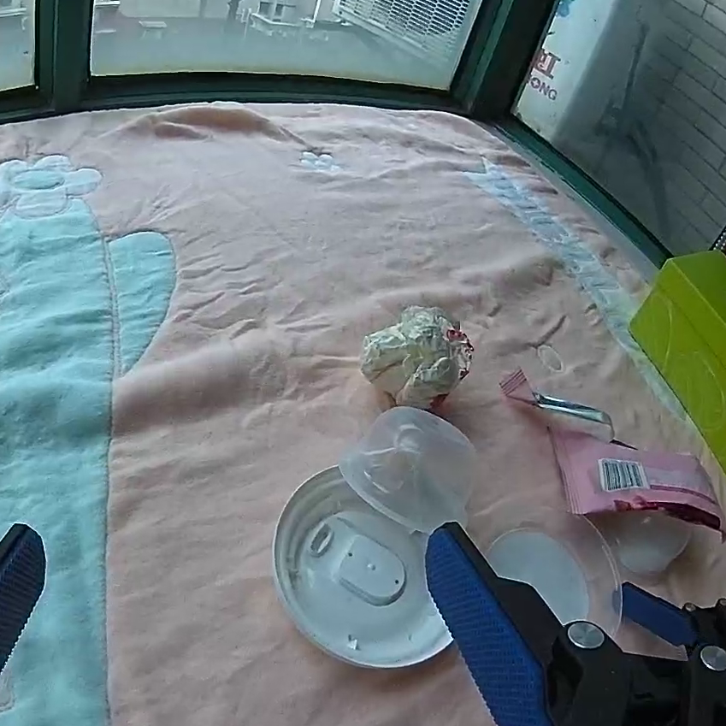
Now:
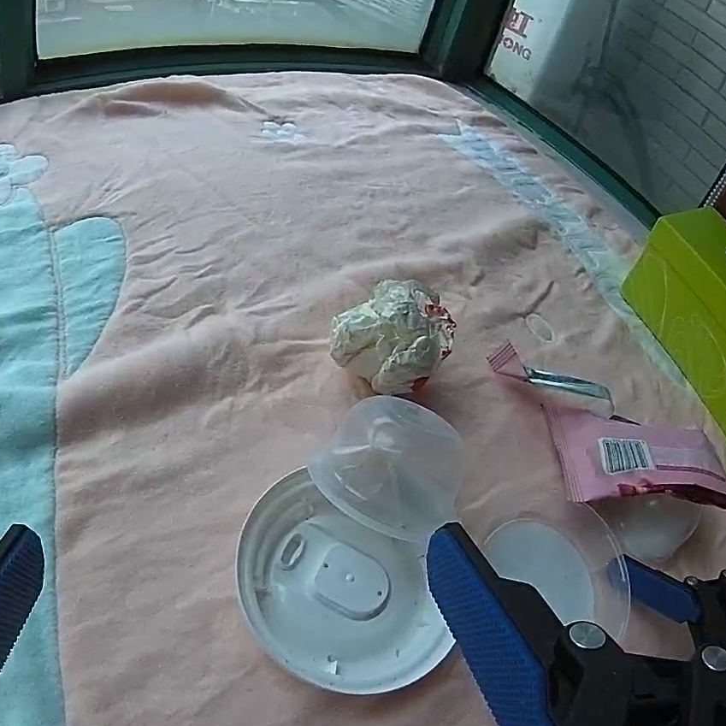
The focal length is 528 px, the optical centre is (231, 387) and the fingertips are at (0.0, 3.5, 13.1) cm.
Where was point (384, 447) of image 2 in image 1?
[408, 449]
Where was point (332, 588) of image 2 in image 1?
[355, 575]
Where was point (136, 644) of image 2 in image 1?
[177, 616]
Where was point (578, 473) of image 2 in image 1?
[578, 489]
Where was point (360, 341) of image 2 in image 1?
[388, 359]
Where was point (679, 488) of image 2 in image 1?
[671, 506]
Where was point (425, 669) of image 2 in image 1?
[434, 650]
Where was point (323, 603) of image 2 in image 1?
[347, 587]
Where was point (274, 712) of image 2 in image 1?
[298, 683]
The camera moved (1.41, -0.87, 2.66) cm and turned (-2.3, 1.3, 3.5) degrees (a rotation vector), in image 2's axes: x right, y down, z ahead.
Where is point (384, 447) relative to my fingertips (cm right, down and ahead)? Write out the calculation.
In image 1: (408, 449)
Lens distortion: small
Without the rotation = (408, 449) rotated by (2.3, -1.3, -3.5) degrees = (397, 417)
Shift in y = 417 − 447 = -30 px
Pixels from centre = 417 − 387 = 30 px
Depth = (focal length × move down − pixels from centre × move ahead) / shift = (528 × (-0.87) − 30 × 2.66) / (-30) = (-459.36 − 79.8) / (-30) = -539.16 / (-30) = 18.0 cm
Right of the camera ≈ 5.4 cm
Down from the camera ≈ 2.1 cm
Offset = (right, down, depth) − fingertips = (5.4, 2.1, 18.0) − (0.0, 3.5, 13.1) = (5.4, -1.4, 4.9) cm
If I closed now, would that point be between the fingertips? no
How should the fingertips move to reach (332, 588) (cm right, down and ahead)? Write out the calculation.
In image 1: (355, 575)
Lens distortion: significant, but it mostly cancels in the depth
Without the rotation = (355, 575) rotated by (2.3, -1.3, -3.5) degrees = (351, 543)
Shift in y = 543 − 588 = -45 px
Pixels from centre = 543 − 387 = 156 px
Depth = (focal length × move down − pixels from centre × move ahead) / shift = (528 × (-0.87) − 156 × 2.66) / (-45) = (-459.36 − 414.96) / (-45) = -874.32 / (-45) = 19.4 cm
Right of the camera ≈ 4.0 cm
Down from the camera ≈ 7.9 cm
Offset = (right, down, depth) − fingertips = (4.0, 7.9, 19.4) − (0.0, 3.5, 13.1) = (4.0, 4.4, 6.3) cm
If I closed now, would that point be between the fingertips? no
